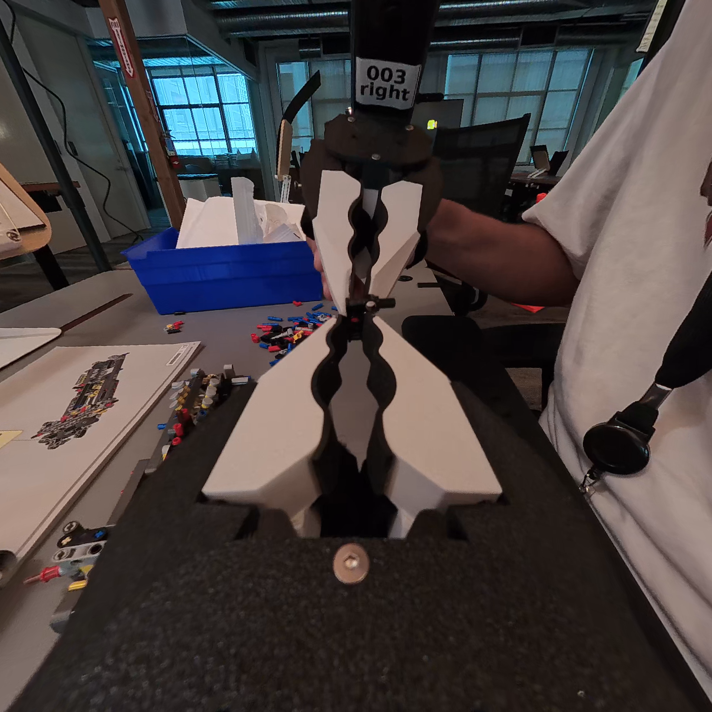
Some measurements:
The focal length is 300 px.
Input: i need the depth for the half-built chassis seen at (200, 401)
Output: Roughly 10.7 inches.
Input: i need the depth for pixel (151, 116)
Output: Roughly 132.2 inches.
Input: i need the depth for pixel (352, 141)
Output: Roughly 7.7 inches.
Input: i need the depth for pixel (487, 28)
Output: Roughly 193.0 inches.
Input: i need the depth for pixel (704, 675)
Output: Roughly 5.5 inches.
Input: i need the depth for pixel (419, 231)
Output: Roughly 6.8 inches.
